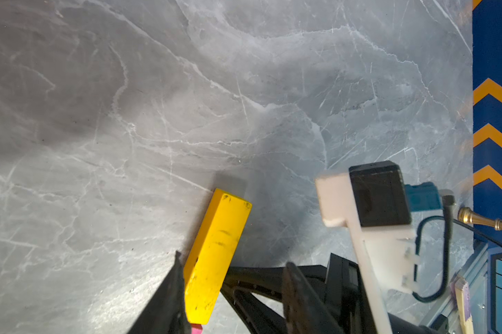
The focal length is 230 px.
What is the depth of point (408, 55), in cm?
29.8
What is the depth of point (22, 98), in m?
0.125
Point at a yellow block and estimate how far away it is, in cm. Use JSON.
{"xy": [220, 230], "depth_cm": 17.4}
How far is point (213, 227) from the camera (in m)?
0.170
